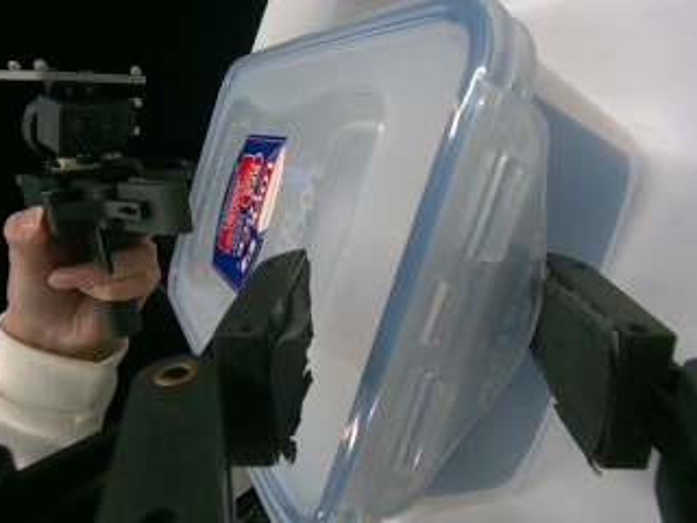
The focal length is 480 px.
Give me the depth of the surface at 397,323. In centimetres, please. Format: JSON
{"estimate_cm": 8.8}
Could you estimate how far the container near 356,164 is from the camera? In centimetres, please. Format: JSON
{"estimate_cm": 11.3}
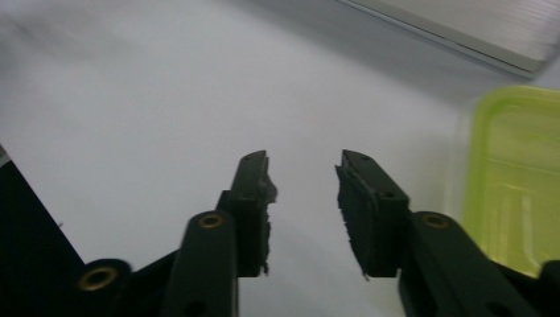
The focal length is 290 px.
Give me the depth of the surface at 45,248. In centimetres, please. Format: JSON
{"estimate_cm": 19.3}
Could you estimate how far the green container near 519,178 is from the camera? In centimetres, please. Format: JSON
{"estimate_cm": 16.6}
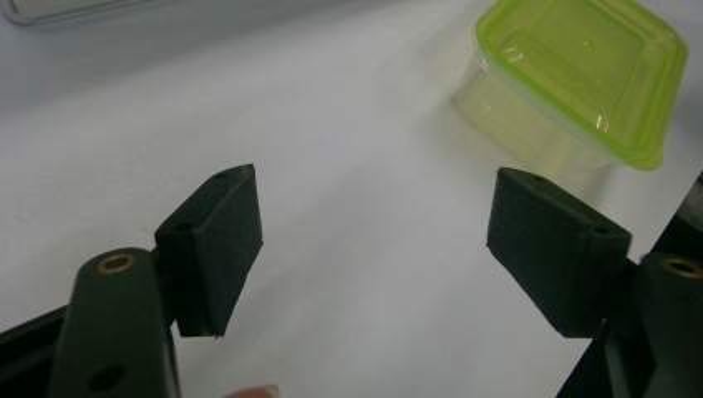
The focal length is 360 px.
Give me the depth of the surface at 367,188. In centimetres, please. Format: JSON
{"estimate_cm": 18.1}
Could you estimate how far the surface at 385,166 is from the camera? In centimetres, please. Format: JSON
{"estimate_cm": 19.0}
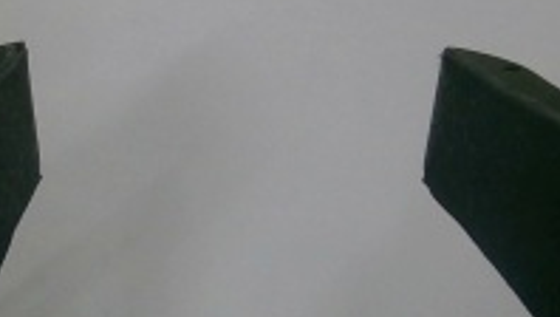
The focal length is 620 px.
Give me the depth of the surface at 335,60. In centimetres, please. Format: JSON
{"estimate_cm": 20.9}
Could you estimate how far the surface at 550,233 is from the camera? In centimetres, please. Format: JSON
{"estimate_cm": 8.8}
